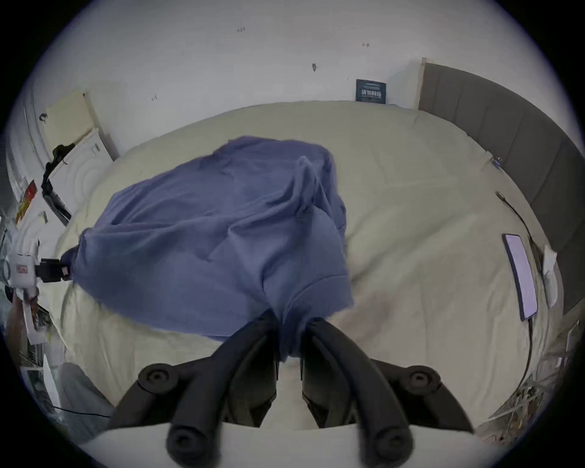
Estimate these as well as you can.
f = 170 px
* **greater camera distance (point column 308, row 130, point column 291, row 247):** Point column 308, row 130
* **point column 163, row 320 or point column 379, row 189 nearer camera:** Point column 163, row 320
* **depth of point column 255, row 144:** 29 centimeters
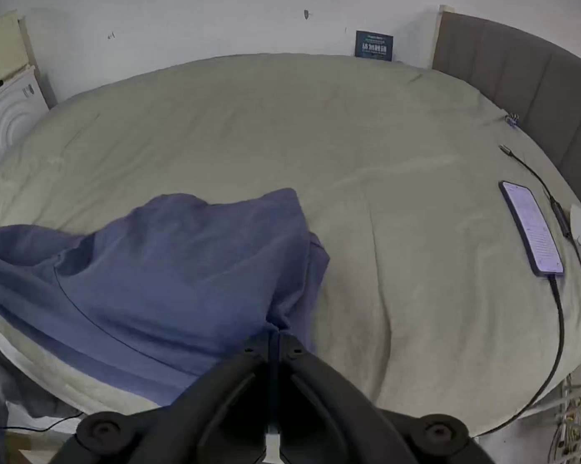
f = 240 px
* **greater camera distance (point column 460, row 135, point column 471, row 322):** Point column 460, row 135
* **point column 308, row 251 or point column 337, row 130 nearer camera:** Point column 308, row 251
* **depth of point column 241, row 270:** 15 centimeters
